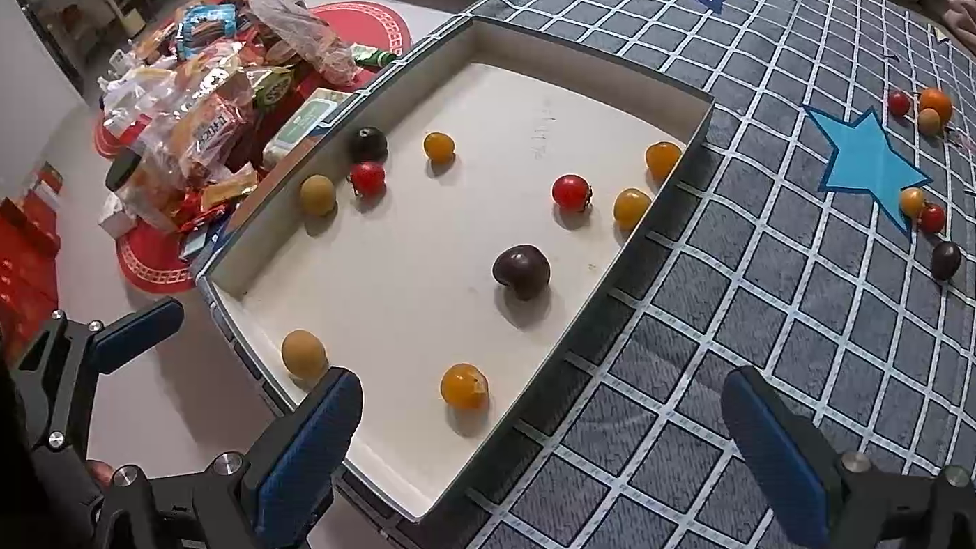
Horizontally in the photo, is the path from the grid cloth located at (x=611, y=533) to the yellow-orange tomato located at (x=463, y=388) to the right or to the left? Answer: Left
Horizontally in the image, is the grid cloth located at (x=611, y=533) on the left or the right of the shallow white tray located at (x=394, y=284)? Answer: Right
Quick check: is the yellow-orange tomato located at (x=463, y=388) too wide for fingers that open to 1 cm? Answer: Yes
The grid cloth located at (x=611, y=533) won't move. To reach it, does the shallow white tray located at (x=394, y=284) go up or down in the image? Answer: Down
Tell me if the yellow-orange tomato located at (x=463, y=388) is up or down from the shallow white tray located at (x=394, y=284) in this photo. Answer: Down
